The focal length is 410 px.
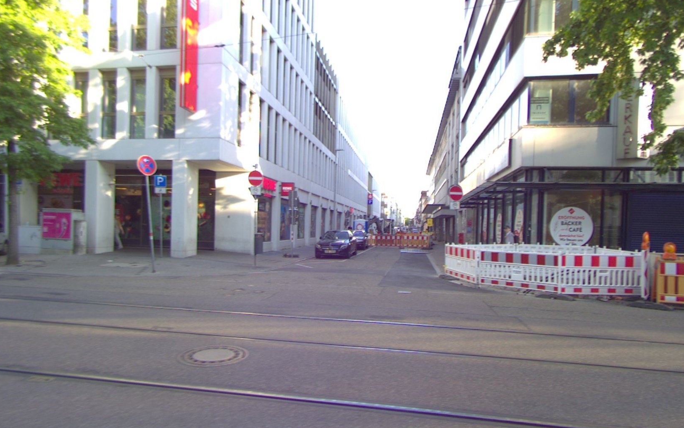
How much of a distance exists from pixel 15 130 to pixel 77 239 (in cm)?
493

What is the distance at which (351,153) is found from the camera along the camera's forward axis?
54.7m

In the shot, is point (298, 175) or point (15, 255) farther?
point (298, 175)

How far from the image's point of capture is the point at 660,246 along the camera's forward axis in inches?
571

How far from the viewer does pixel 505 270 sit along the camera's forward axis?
43.6ft

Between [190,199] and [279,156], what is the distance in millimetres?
8338

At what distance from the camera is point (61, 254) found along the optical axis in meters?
16.3

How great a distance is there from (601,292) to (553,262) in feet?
4.21

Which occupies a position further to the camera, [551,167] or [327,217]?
[327,217]

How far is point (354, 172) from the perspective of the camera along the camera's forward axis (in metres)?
57.2

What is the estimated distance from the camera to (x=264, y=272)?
1359 centimetres

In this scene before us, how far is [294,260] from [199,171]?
21.3 feet

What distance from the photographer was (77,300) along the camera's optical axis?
25.1 feet

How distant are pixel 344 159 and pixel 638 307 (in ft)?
133

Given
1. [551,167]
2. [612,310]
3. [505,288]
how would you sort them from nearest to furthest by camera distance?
[612,310] → [505,288] → [551,167]

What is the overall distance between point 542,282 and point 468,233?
16324 millimetres

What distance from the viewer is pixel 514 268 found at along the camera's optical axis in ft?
43.5

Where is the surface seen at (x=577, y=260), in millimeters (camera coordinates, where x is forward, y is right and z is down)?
(10107, 5715, 1074)

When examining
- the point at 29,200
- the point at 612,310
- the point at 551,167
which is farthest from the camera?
the point at 29,200

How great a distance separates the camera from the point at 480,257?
11.5m

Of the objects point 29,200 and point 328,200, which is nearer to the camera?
point 29,200

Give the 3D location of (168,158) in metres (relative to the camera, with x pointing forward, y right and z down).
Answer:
(16.63, -6.98, -2.13)

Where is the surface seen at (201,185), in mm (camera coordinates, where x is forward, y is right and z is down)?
(28050, -9545, -1840)
